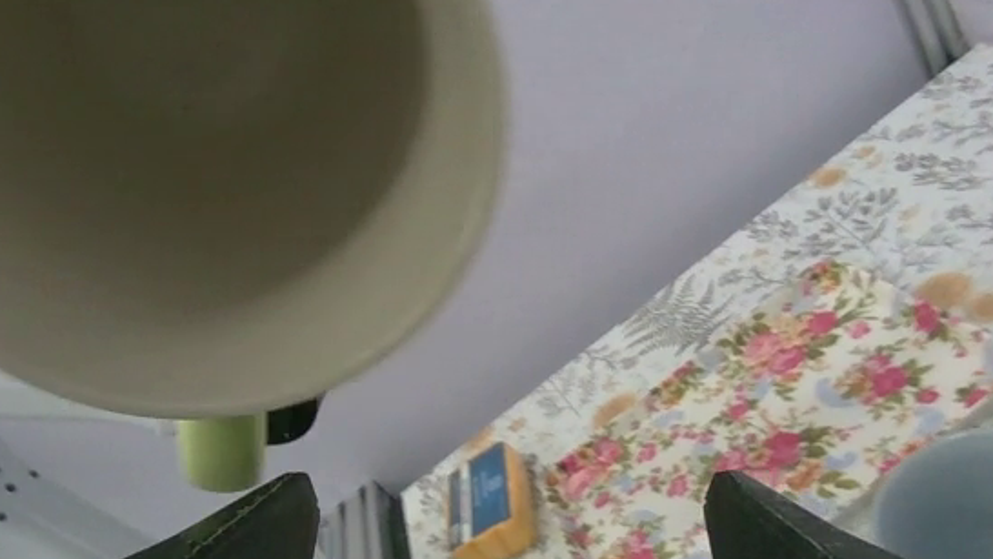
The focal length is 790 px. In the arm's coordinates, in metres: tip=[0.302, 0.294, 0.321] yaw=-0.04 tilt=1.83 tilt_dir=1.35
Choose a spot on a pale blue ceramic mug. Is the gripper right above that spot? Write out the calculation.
Pale blue ceramic mug: at (992, 510)
Spot straight below the gripper: (510, 487)
Error right in the image ~ 0.099 m
Error up in the image ~ 0.148 m (measured in the arm's xy plane; from this camera angle, the point appears below the landing spot)
Image right, in the arm's axes = (cos(yaw), sin(yaw)) = (cos(-0.04), sin(-0.04)) = (0.999, -0.040)
Image up, in the arm's axes = (-sin(yaw), cos(yaw)) = (0.040, 0.999)
Move = error right * image right + error up * image up = 0.099 * (0.999, -0.040) + 0.148 * (0.040, 0.999) = (0.105, 0.144) m
Goal = tip + move = (0.302, 0.294) + (0.105, 0.144) = (0.407, 0.438) m
Length of the move = sqrt(0.105**2 + 0.144**2) = 0.178 m
Lined up (within 0.02 m)? 0.178 >= 0.02, so no
